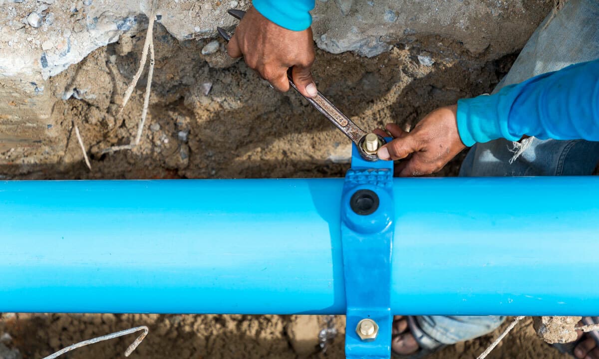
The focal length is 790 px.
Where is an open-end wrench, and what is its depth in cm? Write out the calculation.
Position in the image: (330, 111)
Endpoints: (227, 12), (377, 156)
Size in pixels = √((377 - 227)² + (156 - 12)²) = 208 px
Actual size ≈ 27.3 cm
Distance = focal length × actual size / size in pixels = 790 × 27.3 / 208 = 103.7 cm
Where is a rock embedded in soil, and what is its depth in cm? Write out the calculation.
Position in the image: (556, 328)
Endpoints: (533, 326), (575, 329)
Size in pixels = √((575 - 533)² + (329 - 326)²) = 42 px
Actual size ≈ 6.3 cm
Distance = focal length × actual size / size in pixels = 790 × 6.3 / 42 = 118.5 cm
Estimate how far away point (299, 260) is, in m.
0.945
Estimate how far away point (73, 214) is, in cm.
96.1
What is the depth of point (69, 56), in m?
1.164
